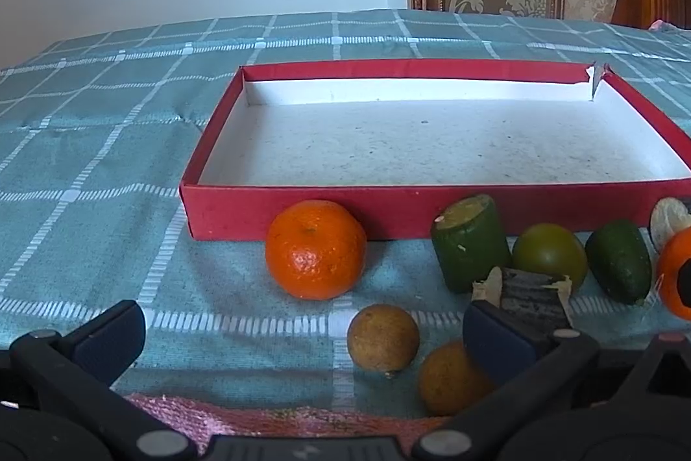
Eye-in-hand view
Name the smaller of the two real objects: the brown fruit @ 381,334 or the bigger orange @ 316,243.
brown fruit

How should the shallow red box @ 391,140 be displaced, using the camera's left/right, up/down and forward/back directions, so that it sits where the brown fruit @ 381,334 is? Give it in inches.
1.2 to the left / 3.3 down / 6.3 back

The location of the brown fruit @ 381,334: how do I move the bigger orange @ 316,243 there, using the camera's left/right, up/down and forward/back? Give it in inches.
0.9 to the right / 1.2 down / 1.0 back

